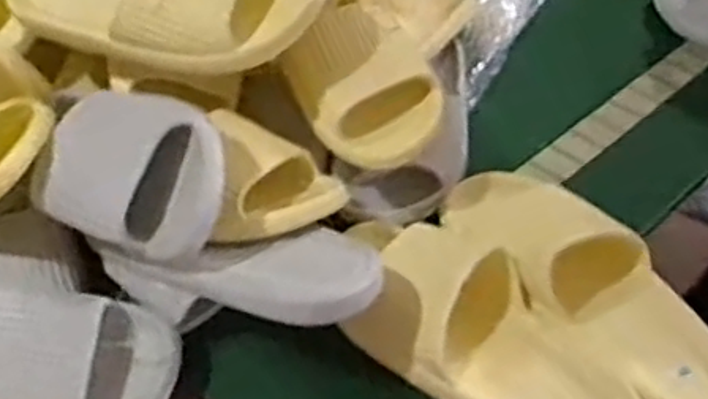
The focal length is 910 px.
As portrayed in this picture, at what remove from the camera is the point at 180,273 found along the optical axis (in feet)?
2.088

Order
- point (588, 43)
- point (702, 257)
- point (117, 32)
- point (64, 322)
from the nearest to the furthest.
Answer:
1. point (64, 322)
2. point (117, 32)
3. point (702, 257)
4. point (588, 43)

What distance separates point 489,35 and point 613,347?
399 millimetres

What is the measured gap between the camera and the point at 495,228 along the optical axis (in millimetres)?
711

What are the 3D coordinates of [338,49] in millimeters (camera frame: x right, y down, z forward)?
(-12, -118, 723)

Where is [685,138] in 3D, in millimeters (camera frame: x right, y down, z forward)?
(377, -69, 1029)

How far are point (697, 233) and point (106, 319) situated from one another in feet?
1.610

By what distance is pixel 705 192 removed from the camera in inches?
32.21

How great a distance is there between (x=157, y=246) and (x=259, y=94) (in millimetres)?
207

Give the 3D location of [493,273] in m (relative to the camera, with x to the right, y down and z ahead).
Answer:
(0.100, 0.053, 0.651)

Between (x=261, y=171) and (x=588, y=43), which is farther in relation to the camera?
(x=588, y=43)

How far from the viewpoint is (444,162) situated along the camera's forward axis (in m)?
0.774

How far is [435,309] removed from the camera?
2.074ft

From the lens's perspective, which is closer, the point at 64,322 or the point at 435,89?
the point at 64,322

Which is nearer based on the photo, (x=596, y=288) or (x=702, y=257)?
(x=596, y=288)

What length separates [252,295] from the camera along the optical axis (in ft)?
2.027

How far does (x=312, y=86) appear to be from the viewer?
2.386 ft

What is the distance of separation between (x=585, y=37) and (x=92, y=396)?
0.700m

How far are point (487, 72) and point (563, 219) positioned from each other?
259 mm

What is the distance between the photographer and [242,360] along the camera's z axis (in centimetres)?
67.0

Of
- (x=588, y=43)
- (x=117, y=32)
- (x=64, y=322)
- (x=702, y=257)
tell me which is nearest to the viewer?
(x=64, y=322)

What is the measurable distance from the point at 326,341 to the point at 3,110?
293 mm

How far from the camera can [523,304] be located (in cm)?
66.7
